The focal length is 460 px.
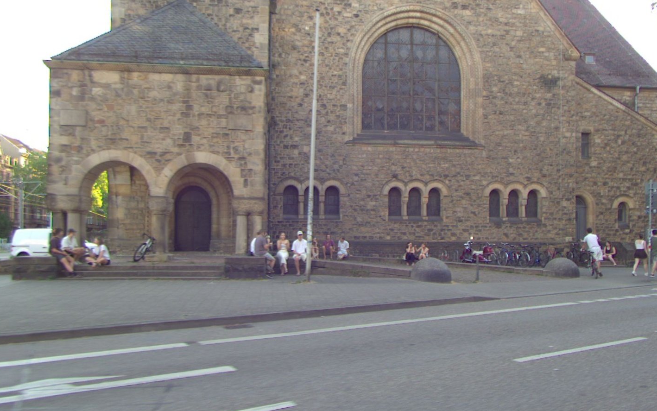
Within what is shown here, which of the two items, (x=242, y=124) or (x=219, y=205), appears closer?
(x=242, y=124)

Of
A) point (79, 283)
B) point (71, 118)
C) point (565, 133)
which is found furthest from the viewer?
point (565, 133)

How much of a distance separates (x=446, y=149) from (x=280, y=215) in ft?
30.0

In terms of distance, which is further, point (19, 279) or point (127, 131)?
point (127, 131)

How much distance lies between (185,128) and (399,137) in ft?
38.9

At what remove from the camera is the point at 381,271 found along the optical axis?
49.8 feet

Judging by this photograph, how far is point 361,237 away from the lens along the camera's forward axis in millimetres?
22814

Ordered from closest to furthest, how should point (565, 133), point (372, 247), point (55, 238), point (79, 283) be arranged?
point (79, 283)
point (55, 238)
point (372, 247)
point (565, 133)

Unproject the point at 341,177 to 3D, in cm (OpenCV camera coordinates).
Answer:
(61, -135, 2293)

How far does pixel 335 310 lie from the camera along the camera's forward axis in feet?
30.8

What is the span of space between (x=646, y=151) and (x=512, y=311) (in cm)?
2271

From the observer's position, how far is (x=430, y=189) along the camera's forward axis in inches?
942

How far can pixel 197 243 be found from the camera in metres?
21.2

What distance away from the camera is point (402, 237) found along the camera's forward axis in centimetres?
2309

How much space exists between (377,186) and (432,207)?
3.18 m

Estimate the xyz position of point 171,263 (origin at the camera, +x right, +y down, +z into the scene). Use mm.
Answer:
(-4818, 1722, 13813)

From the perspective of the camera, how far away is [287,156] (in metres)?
22.7

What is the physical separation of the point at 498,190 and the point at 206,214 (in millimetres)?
14900

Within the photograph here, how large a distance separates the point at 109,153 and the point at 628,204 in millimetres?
26413

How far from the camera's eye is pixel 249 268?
44.3 feet

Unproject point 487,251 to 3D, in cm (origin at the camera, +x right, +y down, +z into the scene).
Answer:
(719, 203, 2081)

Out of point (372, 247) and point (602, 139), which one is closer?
point (372, 247)

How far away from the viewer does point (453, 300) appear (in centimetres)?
1094
